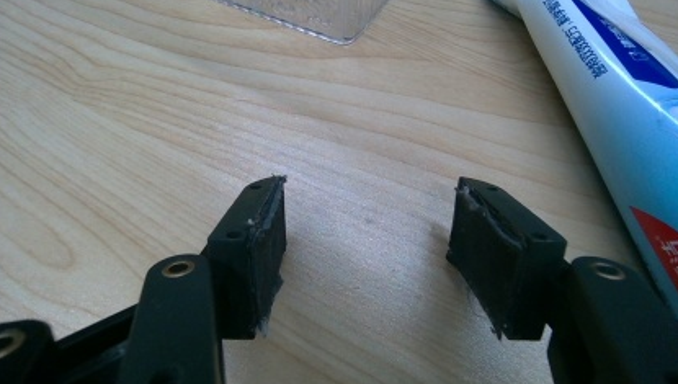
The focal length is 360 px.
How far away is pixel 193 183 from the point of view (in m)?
0.120

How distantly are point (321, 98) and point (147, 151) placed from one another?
0.066 m

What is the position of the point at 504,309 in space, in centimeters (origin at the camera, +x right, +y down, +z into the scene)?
(3.3, 2.4, 7.1)

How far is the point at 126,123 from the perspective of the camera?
13.3cm

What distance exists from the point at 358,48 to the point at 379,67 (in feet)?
0.049

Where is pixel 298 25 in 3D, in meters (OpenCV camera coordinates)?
(-0.018, -0.074, 0.157)

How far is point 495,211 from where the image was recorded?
0.076 metres

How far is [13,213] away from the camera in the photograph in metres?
0.115

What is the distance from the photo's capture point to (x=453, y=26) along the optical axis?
0.524 feet

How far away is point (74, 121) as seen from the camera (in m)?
0.134

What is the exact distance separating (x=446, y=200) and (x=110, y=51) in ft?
0.501

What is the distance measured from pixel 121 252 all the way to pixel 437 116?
11.6 cm

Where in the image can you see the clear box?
[314,13]

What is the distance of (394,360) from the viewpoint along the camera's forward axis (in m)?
0.093

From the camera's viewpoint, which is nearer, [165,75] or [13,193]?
[13,193]

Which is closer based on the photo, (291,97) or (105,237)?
(105,237)

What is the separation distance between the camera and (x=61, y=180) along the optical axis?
12.1 cm

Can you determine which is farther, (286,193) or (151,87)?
(151,87)
